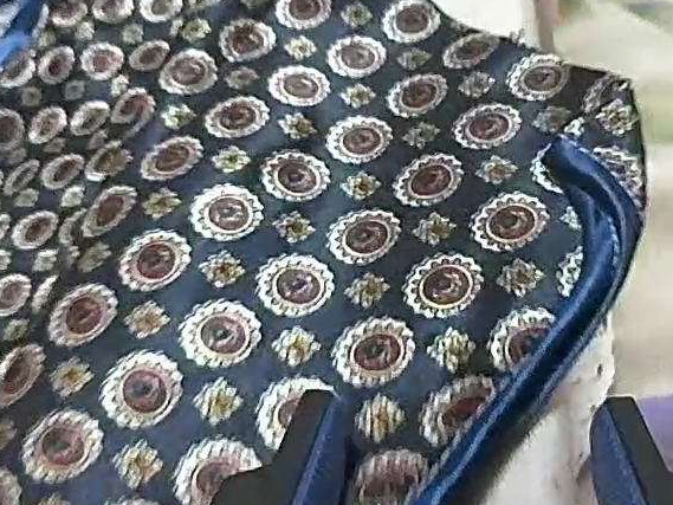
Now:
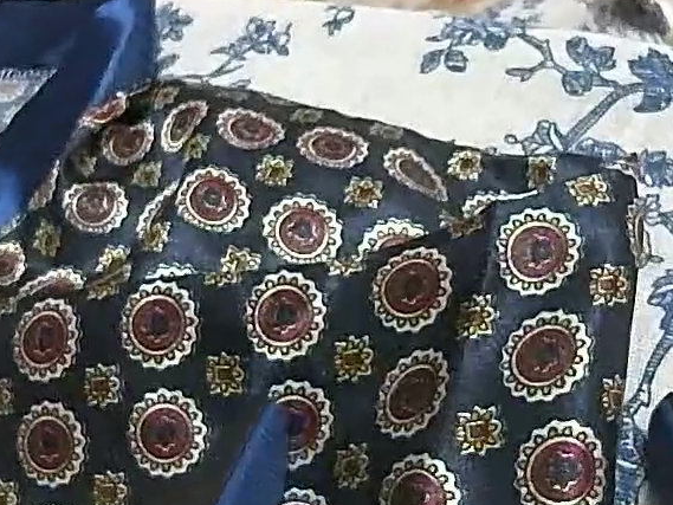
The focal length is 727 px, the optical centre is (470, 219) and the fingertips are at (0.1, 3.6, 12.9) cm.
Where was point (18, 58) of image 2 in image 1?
[7, 1]
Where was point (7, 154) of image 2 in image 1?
[14, 25]
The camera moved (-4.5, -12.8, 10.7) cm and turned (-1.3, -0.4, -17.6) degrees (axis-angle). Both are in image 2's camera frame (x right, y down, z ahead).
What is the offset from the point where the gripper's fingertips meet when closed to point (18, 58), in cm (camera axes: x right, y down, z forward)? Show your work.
In image 1: (7, 1)
Lens distortion: too large to triangulate
Estimated depth ~ 18.0 cm
Right of the camera ~ -13.3 cm
Down from the camera ~ -4.7 cm
Offset = (right, down, depth) - fingertips = (-13.3, -4.7, 18.0) - (0.1, 3.6, 12.9) = (-13.4, -8.3, 5.1) cm
Would the fingertips close on that exact spot? no
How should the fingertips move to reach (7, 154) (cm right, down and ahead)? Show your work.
In image 1: (14, 25)
Lens distortion: too large to triangulate
Estimated depth ~ 14.8 cm
Right of the camera ~ -11.1 cm
Down from the camera ~ -1.6 cm
Offset = (right, down, depth) - fingertips = (-11.1, -1.6, 14.8) - (0.1, 3.6, 12.9) = (-11.2, -5.2, 1.9) cm
Would the fingertips close on that exact spot? no
